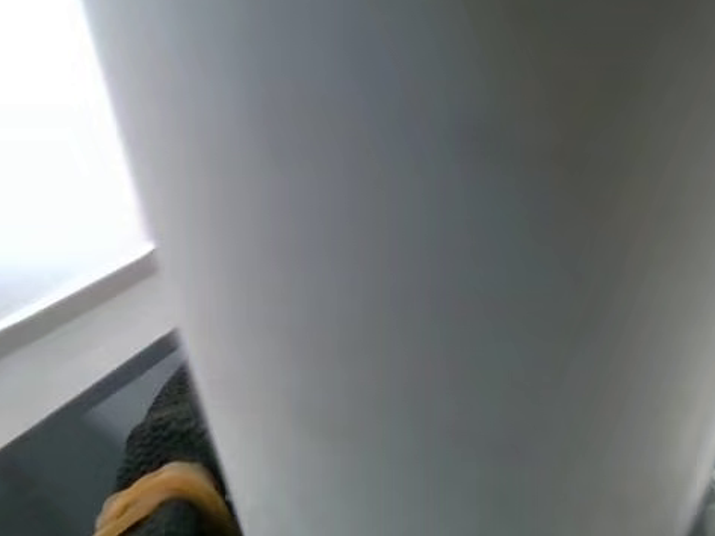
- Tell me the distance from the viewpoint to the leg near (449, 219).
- That's 4 cm.
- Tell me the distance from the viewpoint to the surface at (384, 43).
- That's 4 cm.
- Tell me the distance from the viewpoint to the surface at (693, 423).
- That's 6 cm.
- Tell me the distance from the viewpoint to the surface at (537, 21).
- That's 4 cm.
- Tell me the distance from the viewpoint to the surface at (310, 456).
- That's 6 cm.
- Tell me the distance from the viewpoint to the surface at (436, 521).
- That's 6 cm.
